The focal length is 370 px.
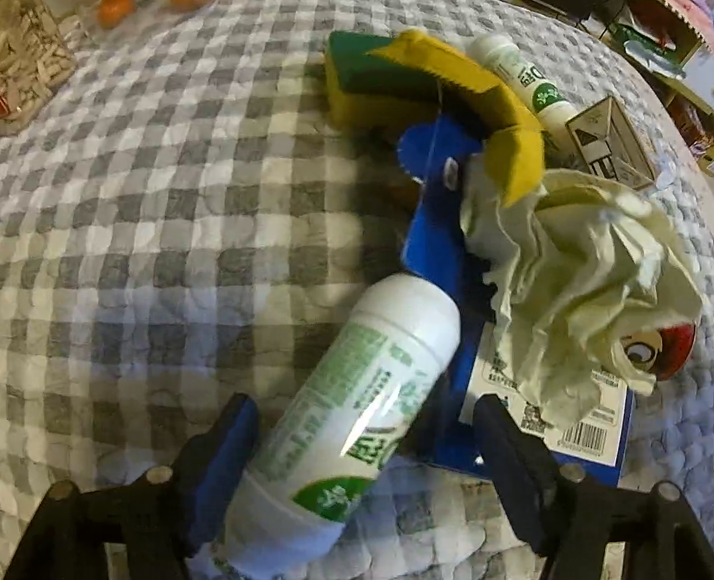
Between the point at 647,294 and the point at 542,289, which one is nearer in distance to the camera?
the point at 647,294

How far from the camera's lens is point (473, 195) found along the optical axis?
0.12m

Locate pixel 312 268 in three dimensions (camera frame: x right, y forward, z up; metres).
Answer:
(-0.018, 0.152, 0.009)

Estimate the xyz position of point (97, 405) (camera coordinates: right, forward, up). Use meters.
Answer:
(-0.110, 0.120, -0.047)

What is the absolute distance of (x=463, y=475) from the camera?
0.424 ft

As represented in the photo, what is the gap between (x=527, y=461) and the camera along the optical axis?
7.3 centimetres

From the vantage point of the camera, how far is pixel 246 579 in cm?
8.4

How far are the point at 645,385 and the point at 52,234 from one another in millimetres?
275

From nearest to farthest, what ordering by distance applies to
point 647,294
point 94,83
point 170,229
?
point 647,294
point 170,229
point 94,83

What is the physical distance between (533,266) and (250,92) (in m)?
0.18

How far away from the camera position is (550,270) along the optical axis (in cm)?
10.1

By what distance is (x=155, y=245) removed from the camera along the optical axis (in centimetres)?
14.8

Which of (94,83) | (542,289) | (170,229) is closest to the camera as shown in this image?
(542,289)

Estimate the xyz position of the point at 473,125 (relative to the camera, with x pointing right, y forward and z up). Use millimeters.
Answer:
(46, 131, 66)

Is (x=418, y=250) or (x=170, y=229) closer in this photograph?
(x=418, y=250)

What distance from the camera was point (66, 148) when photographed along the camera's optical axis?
0.17 m

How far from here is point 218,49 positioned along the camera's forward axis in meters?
0.21

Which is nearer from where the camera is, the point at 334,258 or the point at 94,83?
the point at 334,258

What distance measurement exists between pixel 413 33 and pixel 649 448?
23.4cm

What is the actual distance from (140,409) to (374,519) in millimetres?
101

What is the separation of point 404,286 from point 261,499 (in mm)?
78

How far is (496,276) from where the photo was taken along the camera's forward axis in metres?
0.11

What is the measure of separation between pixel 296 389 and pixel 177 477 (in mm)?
68
